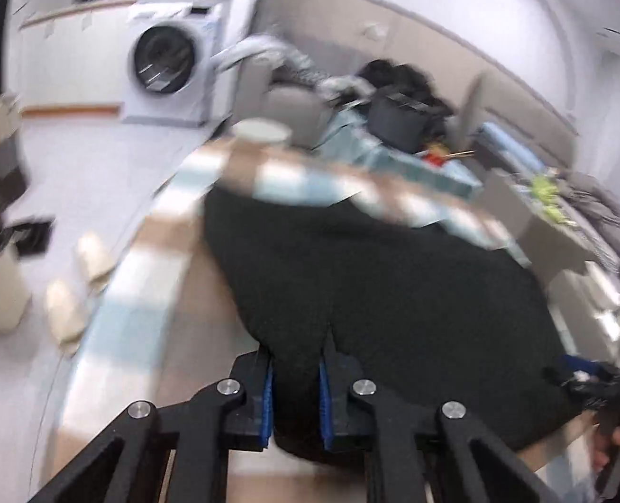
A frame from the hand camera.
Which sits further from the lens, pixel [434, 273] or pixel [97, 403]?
Pixel [434, 273].

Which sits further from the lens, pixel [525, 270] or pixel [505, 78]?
Pixel [505, 78].

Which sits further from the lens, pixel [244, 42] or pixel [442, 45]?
Pixel [442, 45].

